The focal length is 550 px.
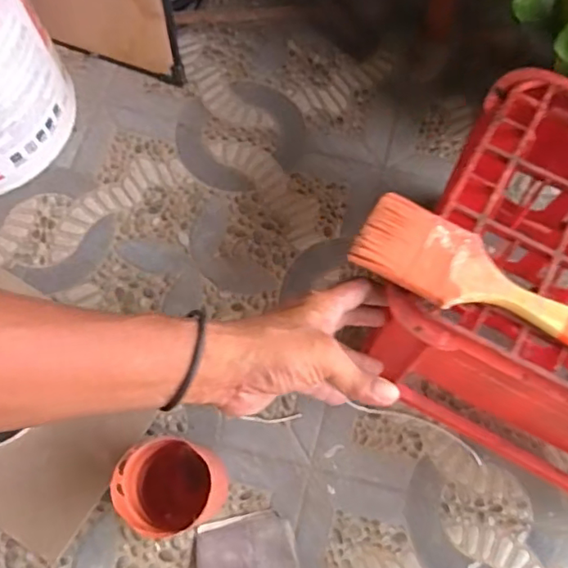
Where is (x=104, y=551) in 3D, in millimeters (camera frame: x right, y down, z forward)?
(-189, 283, 594)

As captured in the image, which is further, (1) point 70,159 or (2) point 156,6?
(1) point 70,159

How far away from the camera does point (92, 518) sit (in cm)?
60.6

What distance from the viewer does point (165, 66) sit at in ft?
2.503

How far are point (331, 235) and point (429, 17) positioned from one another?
0.380m

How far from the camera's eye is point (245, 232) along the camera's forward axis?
0.714 m

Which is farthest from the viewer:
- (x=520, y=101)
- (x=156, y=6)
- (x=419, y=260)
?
(x=156, y=6)

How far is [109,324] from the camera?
33.8 cm

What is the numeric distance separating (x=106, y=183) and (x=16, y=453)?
0.343 meters

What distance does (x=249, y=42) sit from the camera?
828mm

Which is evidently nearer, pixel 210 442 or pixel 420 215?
pixel 420 215

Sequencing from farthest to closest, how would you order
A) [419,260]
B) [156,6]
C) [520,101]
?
1. [156,6]
2. [520,101]
3. [419,260]

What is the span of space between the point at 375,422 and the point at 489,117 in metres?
0.351

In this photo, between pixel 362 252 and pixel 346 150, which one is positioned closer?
pixel 362 252

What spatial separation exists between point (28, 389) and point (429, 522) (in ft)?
1.483

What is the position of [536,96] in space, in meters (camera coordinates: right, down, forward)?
(0.223, -0.165, 0.475)

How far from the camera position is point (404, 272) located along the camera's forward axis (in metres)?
0.400

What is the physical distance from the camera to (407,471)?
0.605 metres

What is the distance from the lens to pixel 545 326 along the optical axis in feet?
1.269

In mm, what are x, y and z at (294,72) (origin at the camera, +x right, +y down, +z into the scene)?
(16, -301, 800)

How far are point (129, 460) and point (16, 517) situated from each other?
191mm

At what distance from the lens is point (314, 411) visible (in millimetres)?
635

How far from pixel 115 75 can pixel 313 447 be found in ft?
1.902
